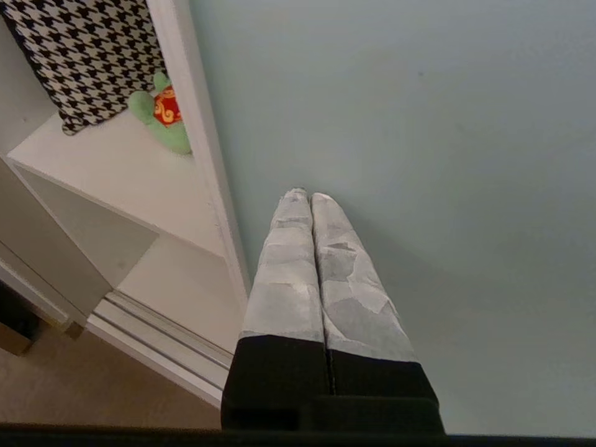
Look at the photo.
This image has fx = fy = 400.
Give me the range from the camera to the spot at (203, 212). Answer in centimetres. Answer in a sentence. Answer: The distance between the lens and the spot at (203, 212) is 50.8 centimeters.
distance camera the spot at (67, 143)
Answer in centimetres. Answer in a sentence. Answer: From the lens, the spot at (67, 143) is about 57.6 centimeters away.
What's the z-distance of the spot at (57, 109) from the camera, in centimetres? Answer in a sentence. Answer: The spot at (57, 109) has a depth from the camera of 61.7 centimeters.
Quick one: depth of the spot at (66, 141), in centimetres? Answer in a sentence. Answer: From the lens, the spot at (66, 141) is about 57.9 centimeters away.
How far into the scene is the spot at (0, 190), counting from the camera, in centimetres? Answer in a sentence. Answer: In camera coordinates, the spot at (0, 190) has a depth of 60.3 centimeters.
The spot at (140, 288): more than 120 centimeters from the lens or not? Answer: no
